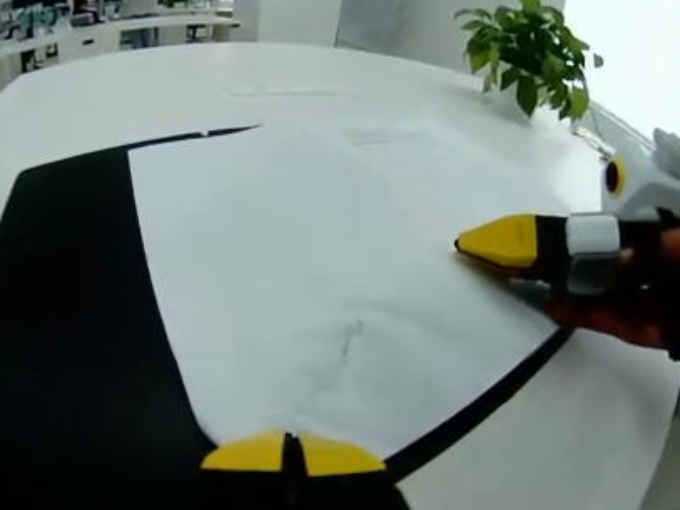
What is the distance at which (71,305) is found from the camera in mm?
135

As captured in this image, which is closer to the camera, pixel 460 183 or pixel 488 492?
pixel 488 492

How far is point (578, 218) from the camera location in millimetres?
164

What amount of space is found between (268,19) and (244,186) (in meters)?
2.739

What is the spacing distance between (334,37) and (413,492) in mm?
3282

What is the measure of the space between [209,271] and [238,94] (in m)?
0.346

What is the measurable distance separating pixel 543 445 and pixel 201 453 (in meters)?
0.157

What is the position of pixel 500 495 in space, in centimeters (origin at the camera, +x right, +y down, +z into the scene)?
(7.3, 9.9, 11.3)

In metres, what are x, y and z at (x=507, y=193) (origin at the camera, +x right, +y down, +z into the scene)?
(0.167, -0.062, 0.319)

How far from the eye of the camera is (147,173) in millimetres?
236

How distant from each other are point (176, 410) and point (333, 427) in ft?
0.202

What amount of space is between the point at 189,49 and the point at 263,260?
2.711 feet

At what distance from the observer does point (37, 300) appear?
13.1 cm

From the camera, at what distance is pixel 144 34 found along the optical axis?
3229mm

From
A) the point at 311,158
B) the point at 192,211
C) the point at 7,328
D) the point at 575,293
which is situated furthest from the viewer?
the point at 311,158

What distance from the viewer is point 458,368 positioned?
153mm

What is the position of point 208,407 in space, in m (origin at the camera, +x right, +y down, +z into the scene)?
(-0.049, 0.058, 0.118)

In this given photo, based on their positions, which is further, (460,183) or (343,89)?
(343,89)

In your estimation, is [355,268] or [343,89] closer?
[355,268]

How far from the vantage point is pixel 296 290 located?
0.569 ft

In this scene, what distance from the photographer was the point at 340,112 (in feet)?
1.403

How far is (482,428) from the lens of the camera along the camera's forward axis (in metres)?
0.138

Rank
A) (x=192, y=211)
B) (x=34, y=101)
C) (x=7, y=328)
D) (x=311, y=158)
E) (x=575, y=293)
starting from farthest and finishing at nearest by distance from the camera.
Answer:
(x=34, y=101) → (x=311, y=158) → (x=192, y=211) → (x=575, y=293) → (x=7, y=328)
